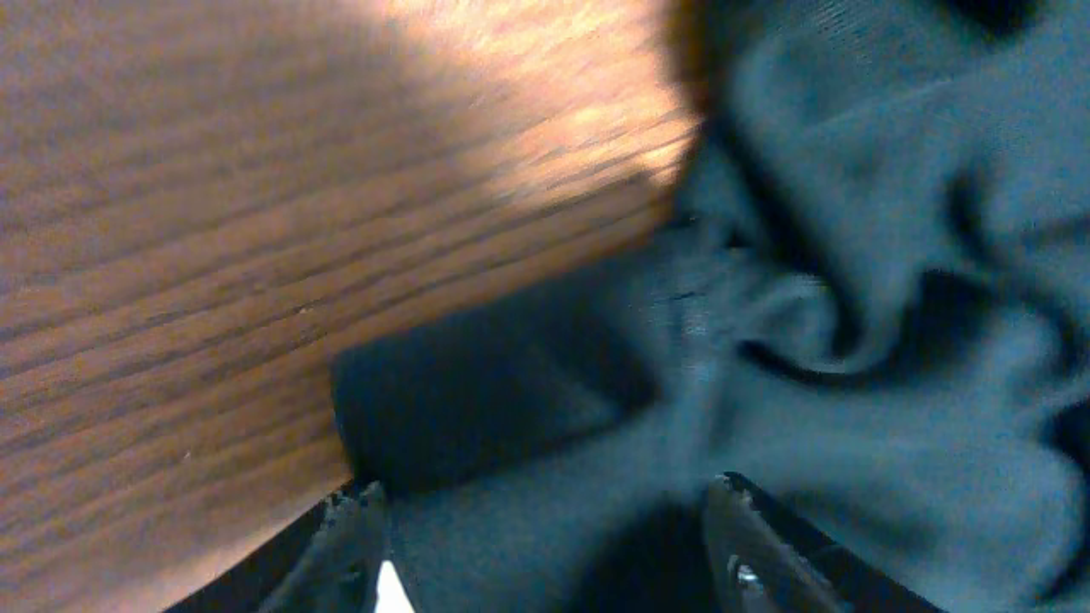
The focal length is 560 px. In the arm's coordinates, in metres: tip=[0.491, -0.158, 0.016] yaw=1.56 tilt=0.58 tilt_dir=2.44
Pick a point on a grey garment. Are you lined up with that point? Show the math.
Grey garment: pixel (826, 348)
Spot straight below the gripper: (519, 481)
Gap right in the image ≈ 0.079 m
Gap up in the image ≈ 0.023 m
Image right, in the arm's axes = (cos(yaw), sin(yaw)) = (cos(1.56), sin(1.56)) = (0.011, 1.000)
Image up, in the arm's axes = (-sin(yaw), cos(yaw)) = (-1.000, 0.011)
Move = gap right · image right + gap up · image up = 0.079 · (0.011, 1.000) + 0.023 · (-1.000, 0.011) = (-0.022, 0.079) m
Target = tip + move = (0.491, -0.158) + (-0.022, 0.079) = (0.469, -0.079) m
Length of the move = √((-0.022)² + 0.079²) = 0.082 m
Lined up (within 0.02 m)? 0.082 ≥ 0.02, so no
